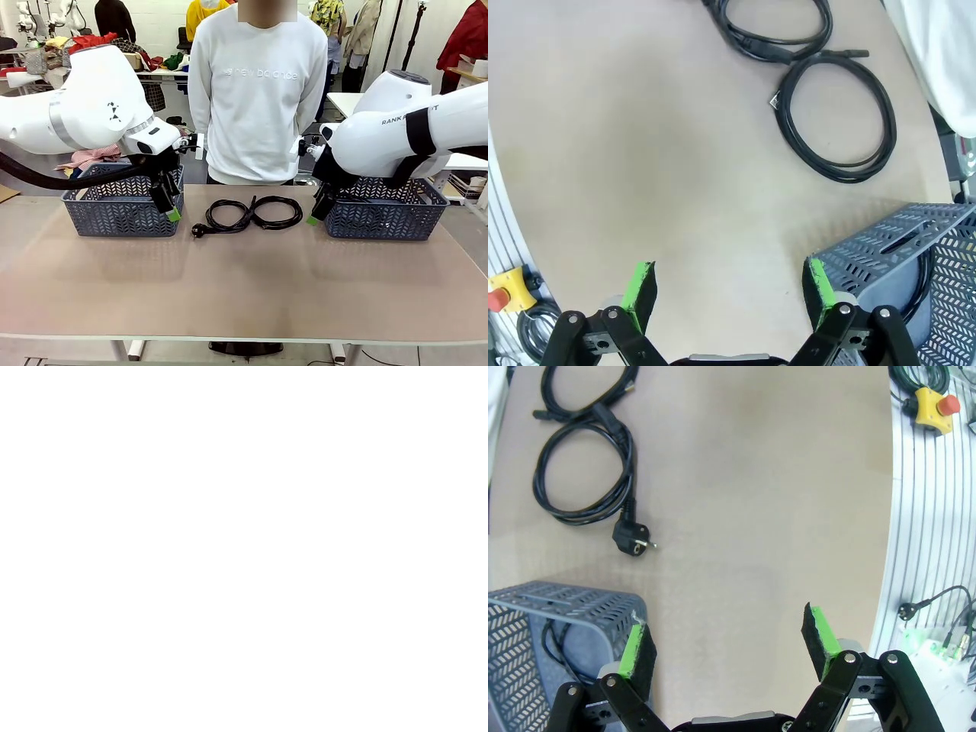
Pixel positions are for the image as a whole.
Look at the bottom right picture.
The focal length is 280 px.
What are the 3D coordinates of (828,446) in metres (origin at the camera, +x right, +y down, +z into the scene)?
(0.115, -0.129, 0.303)

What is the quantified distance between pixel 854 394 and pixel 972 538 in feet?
1.465

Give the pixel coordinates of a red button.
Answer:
[949,405]

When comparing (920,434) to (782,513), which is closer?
(782,513)

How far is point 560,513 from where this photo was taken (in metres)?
0.302

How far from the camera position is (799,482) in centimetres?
31.0

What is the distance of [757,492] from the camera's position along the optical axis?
0.312 meters

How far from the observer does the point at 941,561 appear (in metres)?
0.461

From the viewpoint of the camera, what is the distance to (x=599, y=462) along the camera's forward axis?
1.016 ft

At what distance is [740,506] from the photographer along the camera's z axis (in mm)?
315

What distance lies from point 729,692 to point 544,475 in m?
0.396

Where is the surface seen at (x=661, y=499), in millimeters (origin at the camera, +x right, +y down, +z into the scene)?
(-85, -63, 315)

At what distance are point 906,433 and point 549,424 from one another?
61.7cm

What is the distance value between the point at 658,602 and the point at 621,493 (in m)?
0.140

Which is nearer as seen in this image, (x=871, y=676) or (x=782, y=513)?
(x=871, y=676)

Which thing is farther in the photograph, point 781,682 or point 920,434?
point 920,434

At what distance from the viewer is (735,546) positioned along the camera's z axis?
0.321 metres

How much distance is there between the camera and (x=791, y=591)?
1.072 feet
